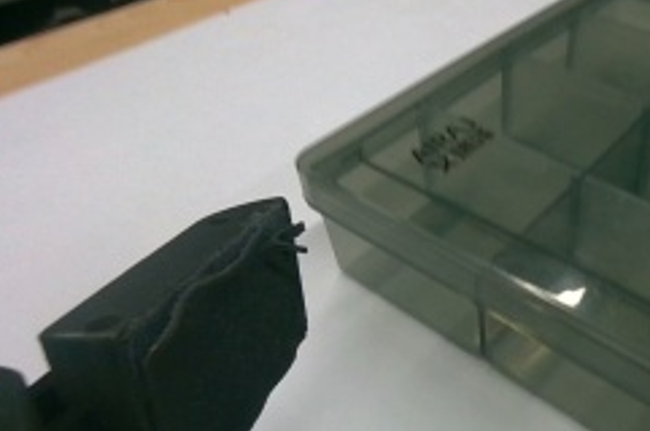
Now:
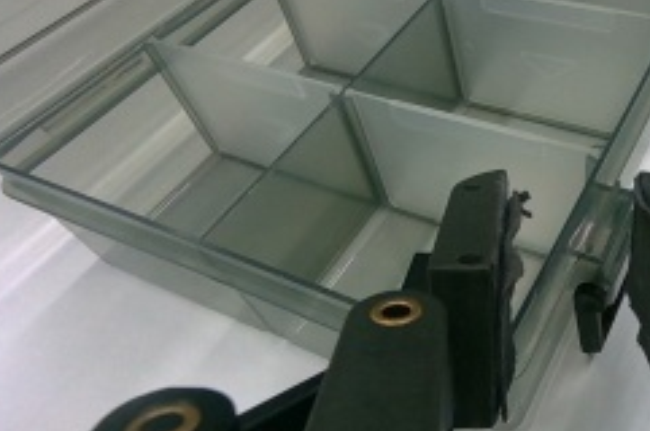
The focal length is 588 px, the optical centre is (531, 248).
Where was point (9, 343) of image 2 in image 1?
hidden
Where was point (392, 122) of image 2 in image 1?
[616, 207]
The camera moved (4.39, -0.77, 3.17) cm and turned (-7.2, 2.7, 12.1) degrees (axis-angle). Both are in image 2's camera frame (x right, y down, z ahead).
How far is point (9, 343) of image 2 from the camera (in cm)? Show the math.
Same point in image 1: hidden, so can't triangulate
Depth ~ 15.0 cm
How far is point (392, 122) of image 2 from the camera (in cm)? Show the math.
Same point in image 1: (616, 207)
Lens distortion: small
Without the rotation = (616, 207) rotated by (7.2, -2.7, -12.1) degrees = (571, 118)
Shift in x = 571 - 392 = 179 px
Pixels from centre = 571 - 531 = 40 px
Depth = (focal length * move right - pixels from centre * move ahead) / shift = (588 * 4.39 - 40 * 3.17) / 179 = (2581.32 - 126.8) / 179 = 2454.52 / 179 = 13.7 cm
